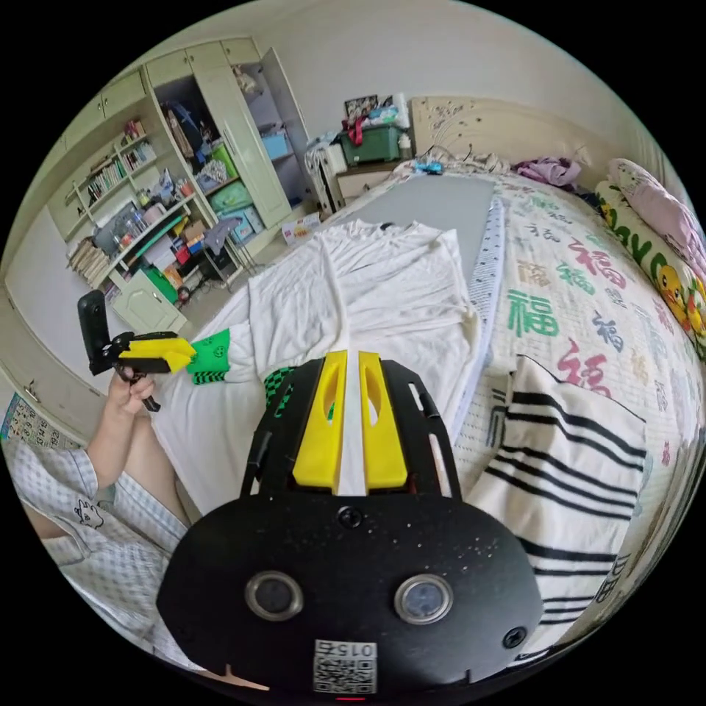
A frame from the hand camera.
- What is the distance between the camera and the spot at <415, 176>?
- 84.7 cm.
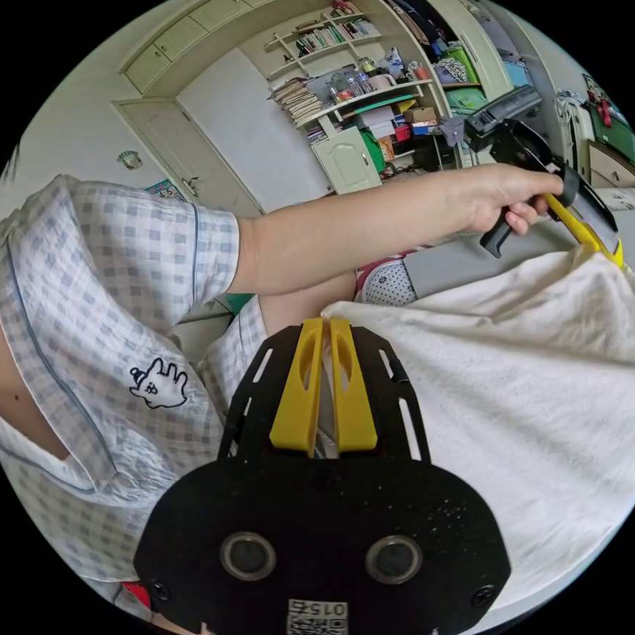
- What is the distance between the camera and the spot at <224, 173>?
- 166.5 cm.
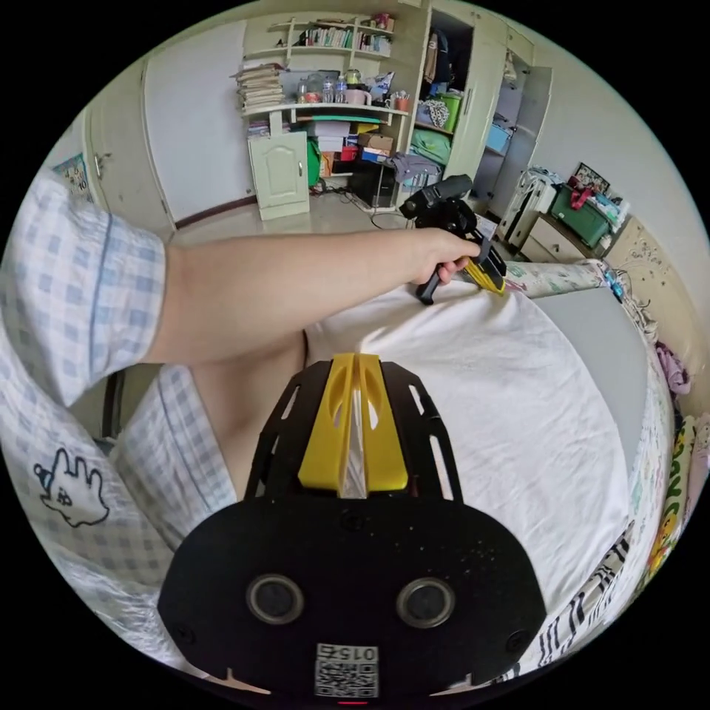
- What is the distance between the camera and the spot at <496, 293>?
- 28.0 cm.
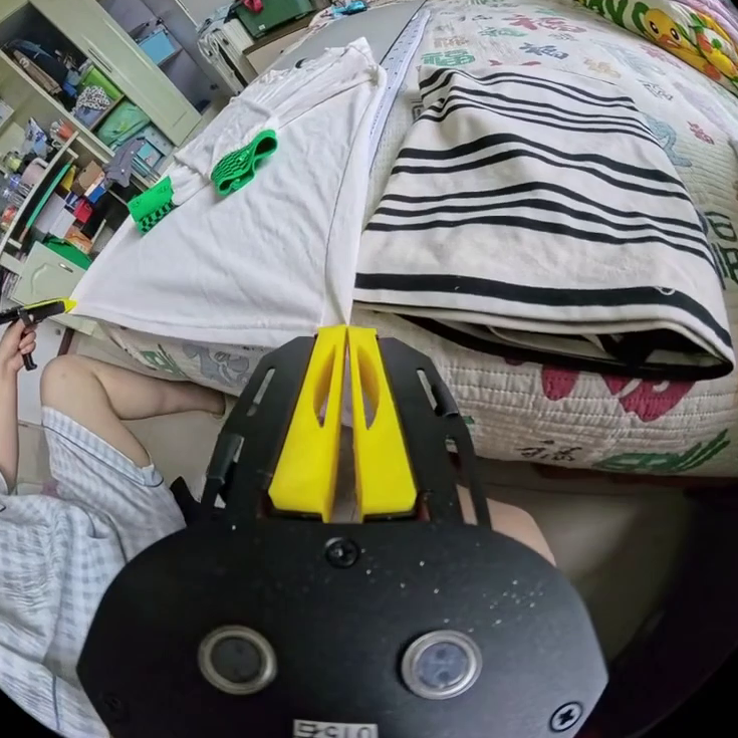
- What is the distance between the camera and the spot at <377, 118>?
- 24.6 cm.
